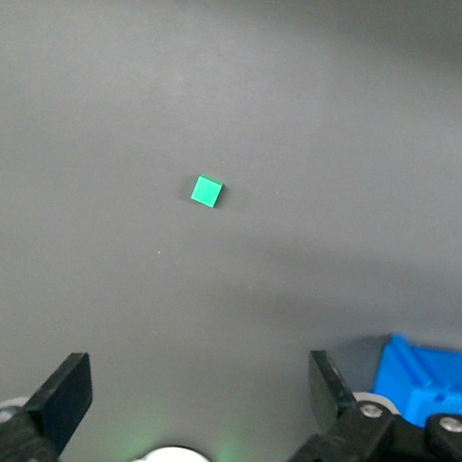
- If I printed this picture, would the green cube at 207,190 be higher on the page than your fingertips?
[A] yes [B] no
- [A]
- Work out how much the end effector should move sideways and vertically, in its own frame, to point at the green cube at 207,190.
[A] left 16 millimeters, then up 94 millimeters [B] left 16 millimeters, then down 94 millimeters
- [A]
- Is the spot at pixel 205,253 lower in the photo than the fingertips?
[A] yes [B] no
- [B]
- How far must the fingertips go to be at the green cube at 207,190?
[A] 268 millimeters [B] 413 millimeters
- [B]
